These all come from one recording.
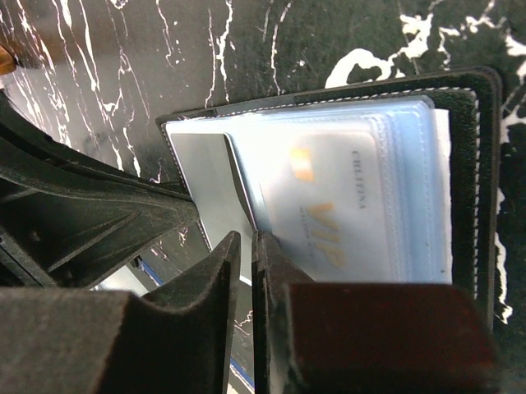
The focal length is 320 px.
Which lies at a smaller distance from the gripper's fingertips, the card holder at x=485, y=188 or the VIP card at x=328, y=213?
VIP card
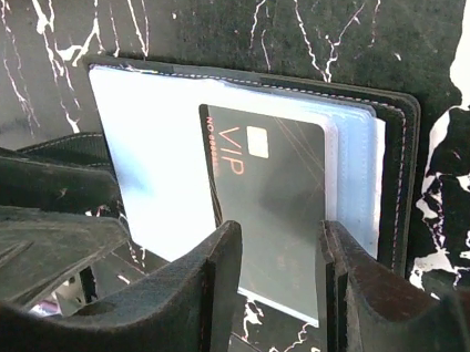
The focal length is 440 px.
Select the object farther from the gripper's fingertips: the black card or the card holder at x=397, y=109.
card holder
